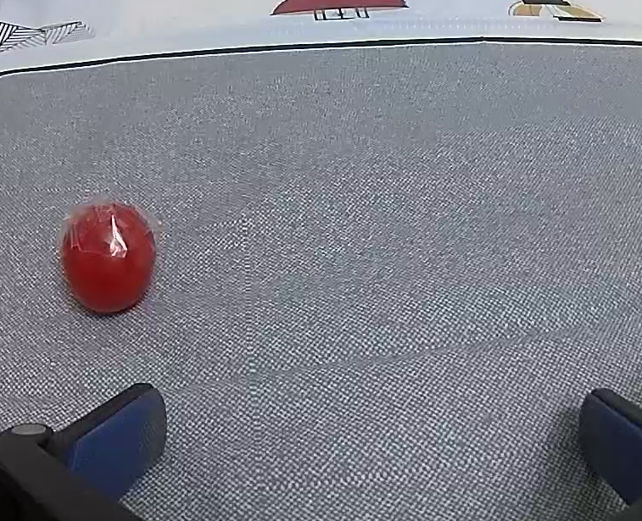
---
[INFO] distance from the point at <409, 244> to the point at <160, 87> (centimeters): 15.5
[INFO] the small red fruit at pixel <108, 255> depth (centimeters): 17.6
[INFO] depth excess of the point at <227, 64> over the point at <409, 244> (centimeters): 10.4
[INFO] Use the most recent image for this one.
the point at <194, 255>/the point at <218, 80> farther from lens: point at <218, 80>
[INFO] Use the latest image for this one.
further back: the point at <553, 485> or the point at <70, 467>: point at <553, 485>
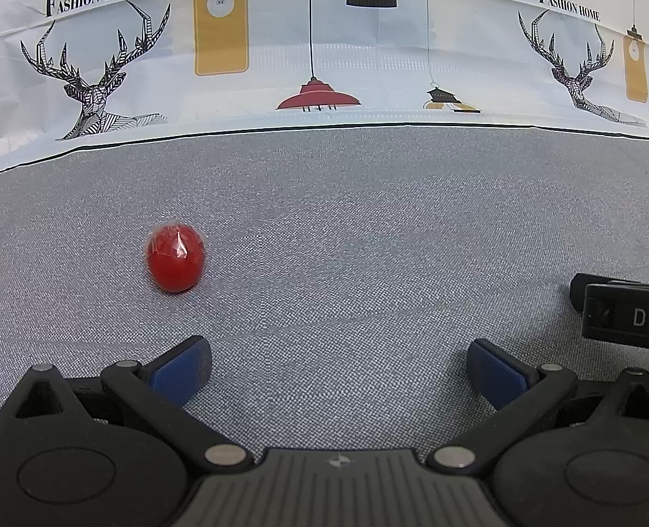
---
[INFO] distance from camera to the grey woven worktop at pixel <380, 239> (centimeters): 20.6
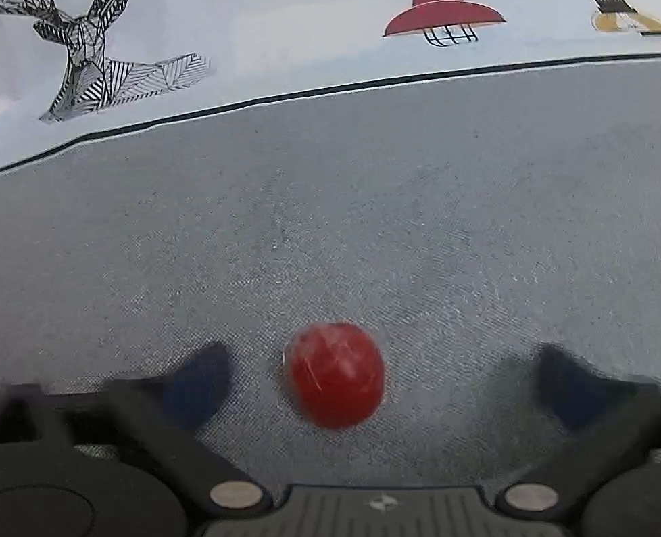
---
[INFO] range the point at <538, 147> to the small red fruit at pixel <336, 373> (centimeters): 14.5
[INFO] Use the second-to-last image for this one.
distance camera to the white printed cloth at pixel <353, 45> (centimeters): 38.1
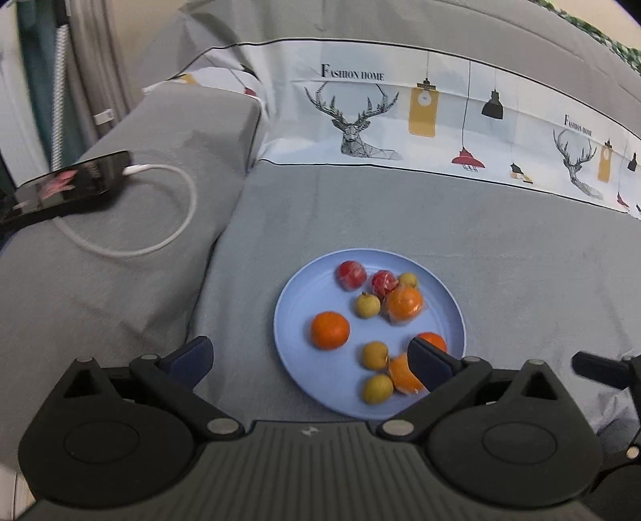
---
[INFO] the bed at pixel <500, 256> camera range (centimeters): 38.3
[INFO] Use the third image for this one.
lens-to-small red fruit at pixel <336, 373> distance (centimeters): 14.6
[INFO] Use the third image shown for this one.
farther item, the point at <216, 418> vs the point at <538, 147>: point at <538, 147>
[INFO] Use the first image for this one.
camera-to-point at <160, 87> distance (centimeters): 28.5
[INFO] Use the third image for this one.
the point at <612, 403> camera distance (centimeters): 9.3
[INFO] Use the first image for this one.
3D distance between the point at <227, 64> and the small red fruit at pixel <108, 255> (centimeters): 15.8
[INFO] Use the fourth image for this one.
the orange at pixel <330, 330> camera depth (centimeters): 27.4
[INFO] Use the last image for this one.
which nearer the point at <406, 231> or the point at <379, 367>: point at <379, 367>
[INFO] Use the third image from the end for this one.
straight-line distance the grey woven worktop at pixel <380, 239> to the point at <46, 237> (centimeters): 20.9
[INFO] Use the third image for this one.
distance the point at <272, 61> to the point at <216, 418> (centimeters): 21.5
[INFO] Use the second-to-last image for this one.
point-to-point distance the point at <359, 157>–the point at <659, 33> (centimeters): 24.0
